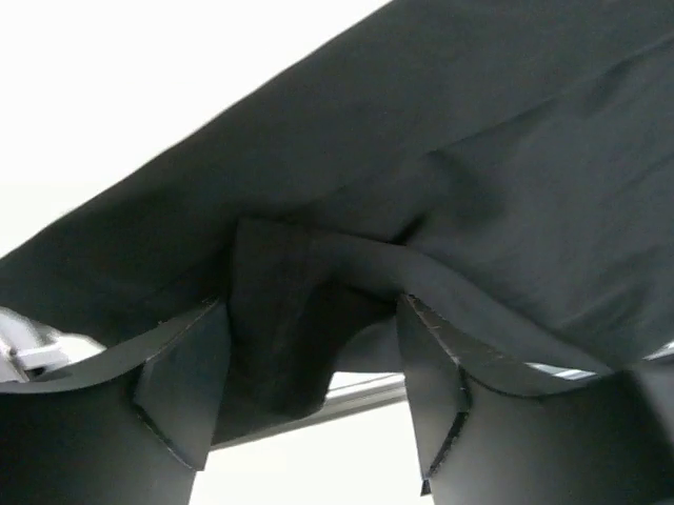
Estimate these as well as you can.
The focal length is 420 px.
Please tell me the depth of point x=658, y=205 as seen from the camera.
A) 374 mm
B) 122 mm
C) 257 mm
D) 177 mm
D
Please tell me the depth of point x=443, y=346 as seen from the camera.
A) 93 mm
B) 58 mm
A
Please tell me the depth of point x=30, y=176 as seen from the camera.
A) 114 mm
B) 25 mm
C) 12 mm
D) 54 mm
A
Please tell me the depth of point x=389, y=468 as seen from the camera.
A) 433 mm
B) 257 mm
B
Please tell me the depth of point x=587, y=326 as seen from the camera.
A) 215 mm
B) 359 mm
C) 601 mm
A
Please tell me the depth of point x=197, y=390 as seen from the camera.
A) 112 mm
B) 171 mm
A
